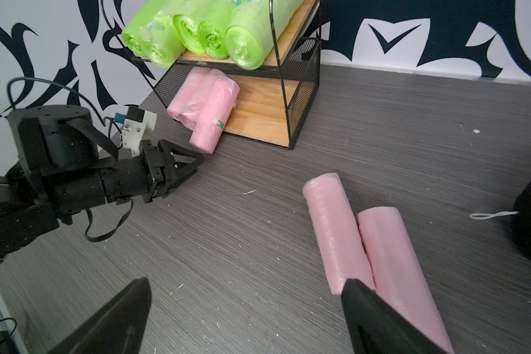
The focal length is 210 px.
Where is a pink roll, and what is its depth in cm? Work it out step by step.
Pixel: (345, 262)
Edge pixels: (317, 240), (357, 229)
Apparent span = sqrt((357 - 317)^2 + (240 - 229)^2) = 41 px
True span: about 4.9 cm
Depth = focal length * true span / apparent span = 210 * 4.9 / 41 = 25.1 cm
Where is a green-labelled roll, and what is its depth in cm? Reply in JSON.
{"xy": [249, 37], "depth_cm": 22.1}
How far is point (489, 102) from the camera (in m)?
0.329
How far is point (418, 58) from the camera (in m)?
0.401
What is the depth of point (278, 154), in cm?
38.7
